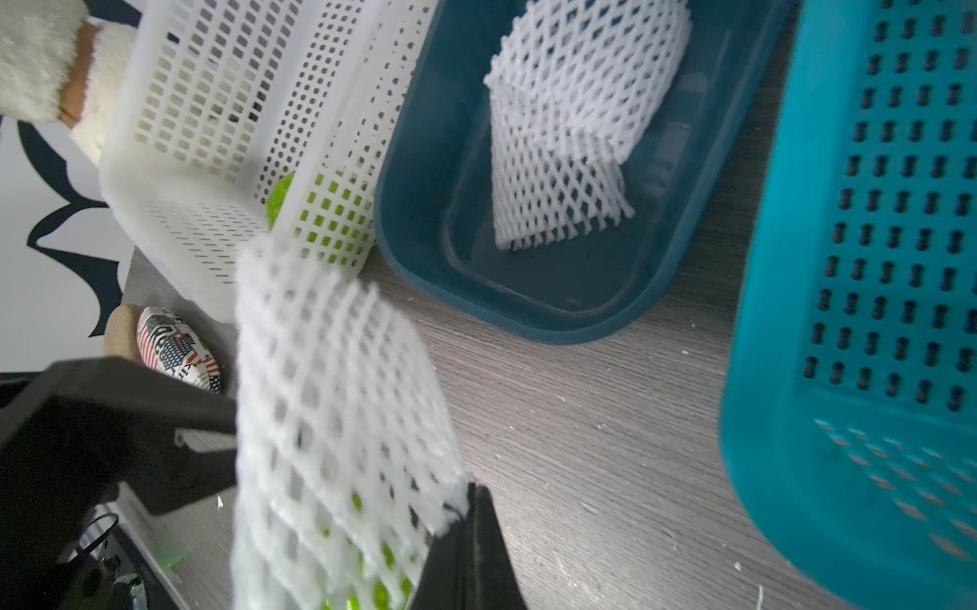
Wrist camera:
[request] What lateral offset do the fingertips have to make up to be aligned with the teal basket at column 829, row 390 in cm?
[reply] 16 to the right
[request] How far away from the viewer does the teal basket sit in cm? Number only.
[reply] 15
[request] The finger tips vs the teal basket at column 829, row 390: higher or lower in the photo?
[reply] lower
